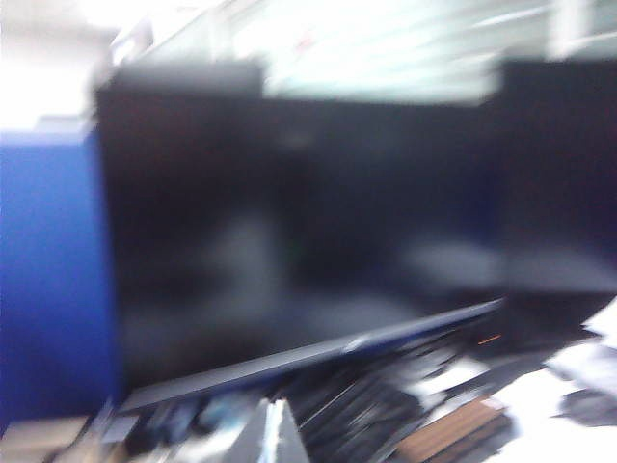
For this photo, is the spot at <555, 204> or the spot at <367, 436> closer to the camera?
The spot at <367, 436>
How far apart are the spot at <367, 436> and the spot at <555, 204> in real space, point to point?
Approx. 54.2 centimetres
Does the gap between the lens and the spot at <305, 209> exceed 30 centimetres? Write 1 for yes and 0 for no.
1
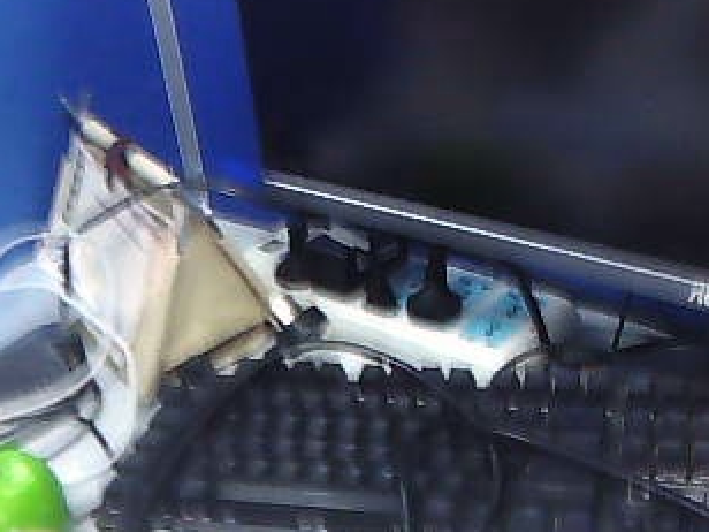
For this photo, is the spot at <302, 337> or the spot at <148, 102> closer to the camera?
The spot at <302, 337>
How far apart are the spot at <254, 436> and the spot at <565, 307> in real space, point to point?
Approx. 24.4 centimetres
Does the gap between the lens and the spot at <565, 307> exceed 30 centimetres? Write 1 for yes and 0 for no.
1
